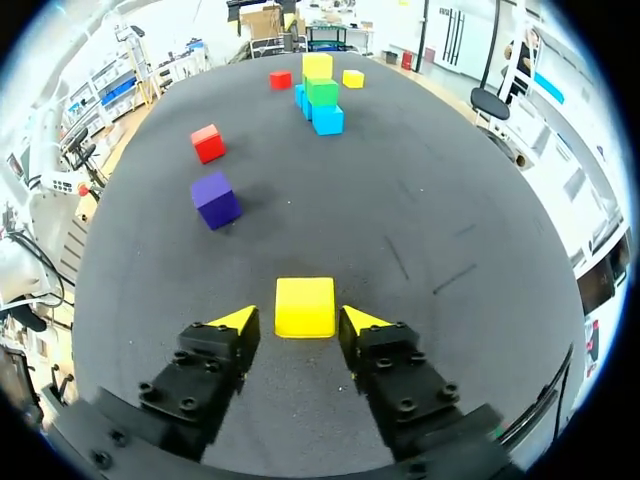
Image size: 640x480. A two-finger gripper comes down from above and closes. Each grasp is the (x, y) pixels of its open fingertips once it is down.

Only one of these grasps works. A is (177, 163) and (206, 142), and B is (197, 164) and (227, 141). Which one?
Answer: B

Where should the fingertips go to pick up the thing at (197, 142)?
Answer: [[190, 159], [229, 140]]

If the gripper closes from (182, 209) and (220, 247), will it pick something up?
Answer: No

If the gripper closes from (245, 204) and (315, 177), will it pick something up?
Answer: No

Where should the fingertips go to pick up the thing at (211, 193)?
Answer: [[193, 221], [246, 192]]

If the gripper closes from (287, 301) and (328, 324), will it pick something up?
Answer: No

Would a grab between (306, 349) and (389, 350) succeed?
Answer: No

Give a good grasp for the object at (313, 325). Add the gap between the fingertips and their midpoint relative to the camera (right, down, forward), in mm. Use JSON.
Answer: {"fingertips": [[265, 314], [347, 314]], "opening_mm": 50, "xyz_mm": [0, 50, 122]}

